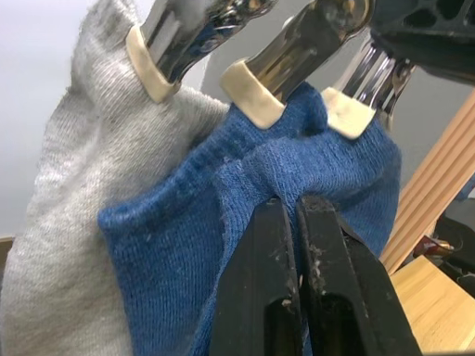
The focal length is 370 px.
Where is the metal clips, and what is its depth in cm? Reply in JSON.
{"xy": [292, 49], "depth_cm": 10.8}
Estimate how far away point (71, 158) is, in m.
0.130
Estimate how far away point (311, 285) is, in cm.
6.7
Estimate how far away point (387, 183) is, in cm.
12.4
